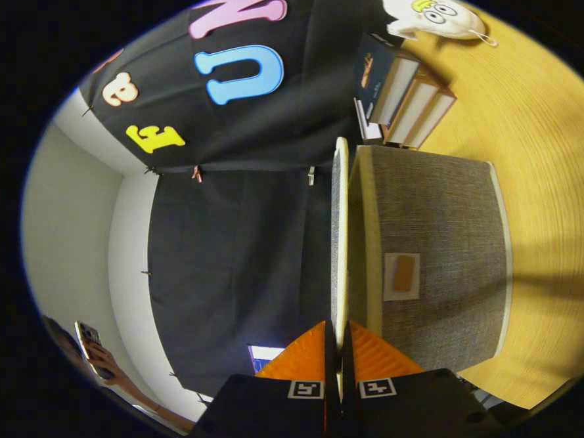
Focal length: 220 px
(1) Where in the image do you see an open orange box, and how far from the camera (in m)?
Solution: No open orange box in view.
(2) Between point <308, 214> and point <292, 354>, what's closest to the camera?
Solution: Point <292, 354>.
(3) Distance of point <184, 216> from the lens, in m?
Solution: 1.302 meters.
